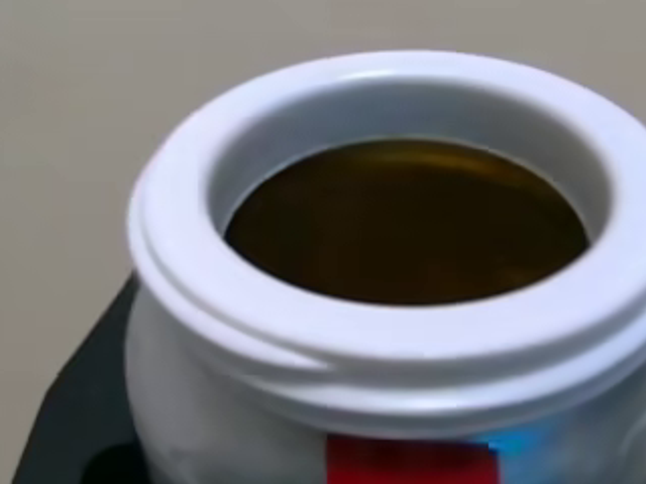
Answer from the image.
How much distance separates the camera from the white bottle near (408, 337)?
62 millimeters
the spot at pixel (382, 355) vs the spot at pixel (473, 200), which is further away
the spot at pixel (473, 200)
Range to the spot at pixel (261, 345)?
63 millimeters
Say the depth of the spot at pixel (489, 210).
93 millimeters
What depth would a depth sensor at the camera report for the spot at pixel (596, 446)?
68 millimeters
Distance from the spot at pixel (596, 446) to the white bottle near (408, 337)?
20 millimeters
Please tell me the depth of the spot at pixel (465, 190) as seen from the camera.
93 millimeters
